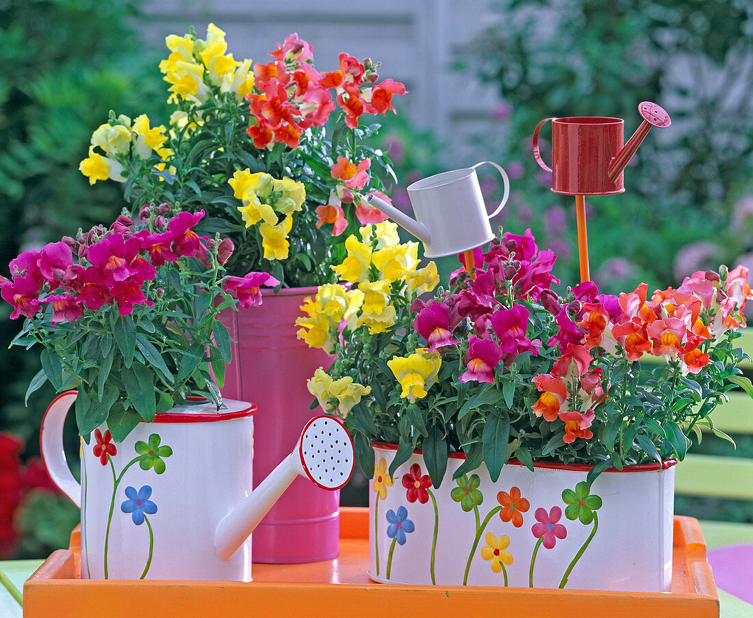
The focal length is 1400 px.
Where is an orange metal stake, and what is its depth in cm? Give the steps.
Position in the image: (582, 238)
Opposite edges: (579, 195), (584, 281)
Apparent span = √((584 - 579)² + (281 - 195)²) = 86 px
True span ≈ 8.1 cm
Distance = focal length × true span / apparent span = 1400 × 8.1 / 86 = 131.9 cm
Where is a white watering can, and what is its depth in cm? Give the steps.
Position in the image: (183, 488)
Opposite edges: (77, 504), (352, 463)
Apparent span = √((352 - 77)² + (504 - 463)²) = 278 px
True span ≈ 25.0 cm
Distance = focal length × true span / apparent span = 1400 × 25.0 / 278 = 125.9 cm
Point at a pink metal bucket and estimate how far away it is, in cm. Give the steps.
Position in the image: (281, 422)
Opposite edges: (263, 292), (301, 560)
Apparent span = √((301 - 263)² + (560 - 292)²) = 271 px
True span ≈ 27.3 cm
Distance = focal length × true span / apparent span = 1400 × 27.3 / 271 = 141.0 cm
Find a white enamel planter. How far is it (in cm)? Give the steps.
Position in the image: (521, 526)
Opposite edges: (370, 521), (671, 530)
Apparent span = √((671 - 370)² + (530 - 521)²) = 301 px
True span ≈ 26.2 cm
Distance = focal length × true span / apparent span = 1400 × 26.2 / 301 = 121.9 cm
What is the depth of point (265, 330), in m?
1.384
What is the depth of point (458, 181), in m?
1.302
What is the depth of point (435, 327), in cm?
122.3
